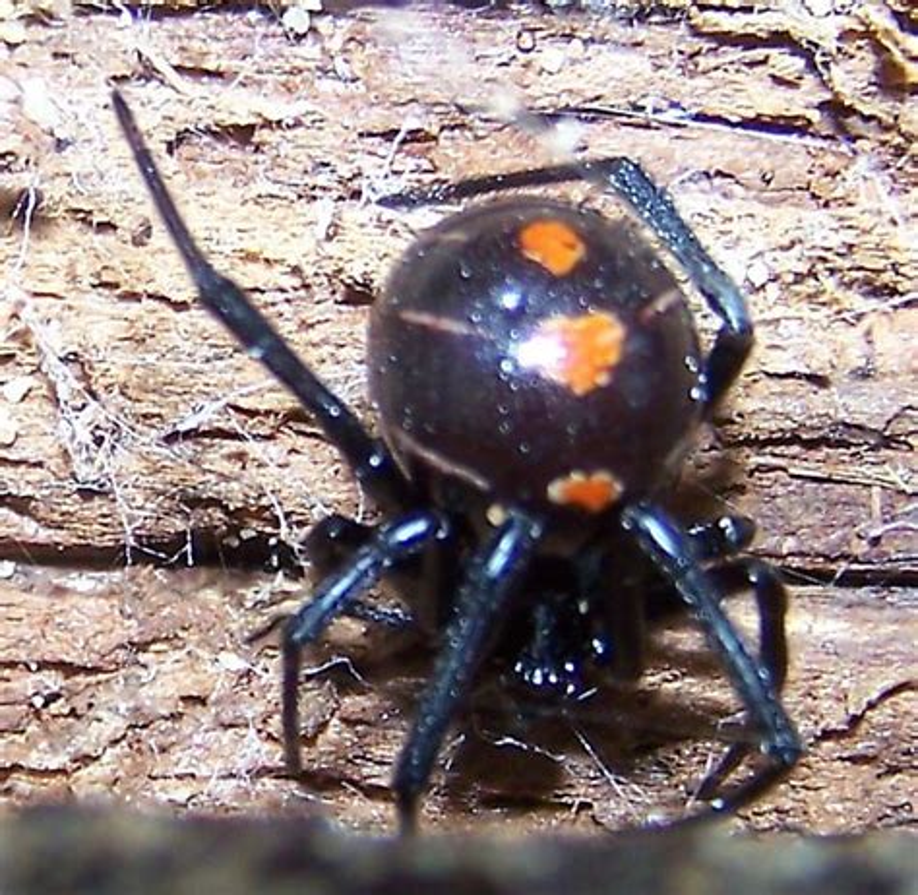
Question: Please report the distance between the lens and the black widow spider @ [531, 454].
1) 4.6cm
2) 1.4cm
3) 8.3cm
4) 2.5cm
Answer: 3)

